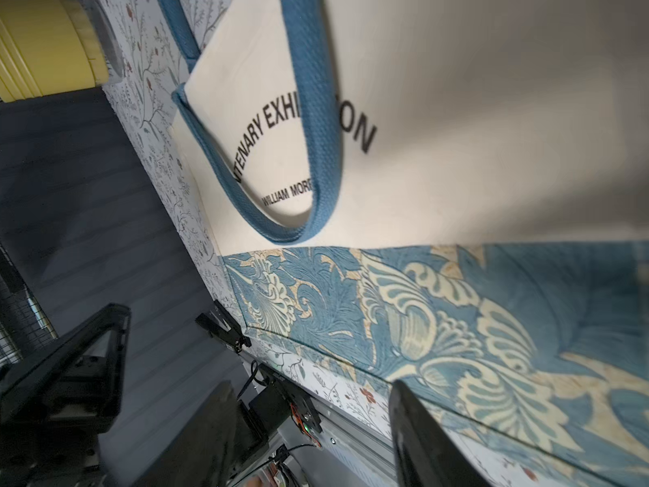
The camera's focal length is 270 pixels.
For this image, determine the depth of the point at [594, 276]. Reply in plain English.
I'd say 9.3 cm.
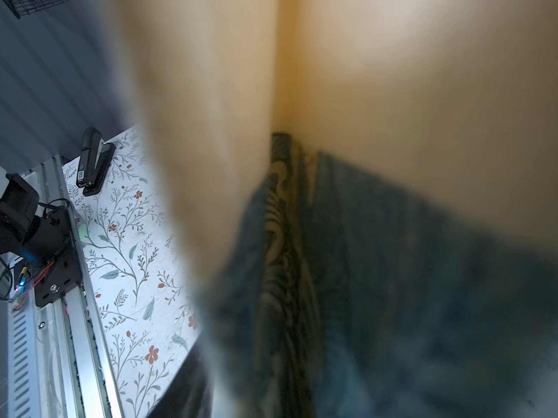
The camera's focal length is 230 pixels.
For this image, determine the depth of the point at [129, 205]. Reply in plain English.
I'd say 43.8 cm.
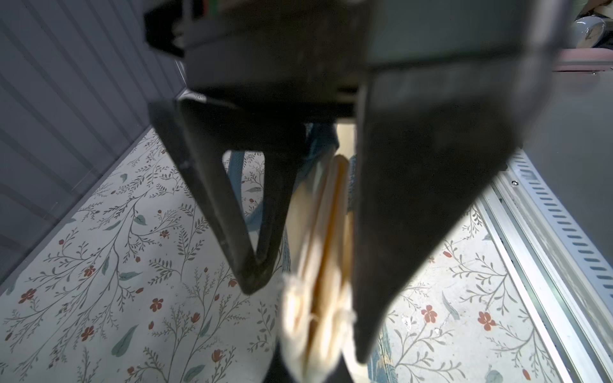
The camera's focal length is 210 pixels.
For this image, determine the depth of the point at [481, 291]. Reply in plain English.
I'd say 27.6 cm.
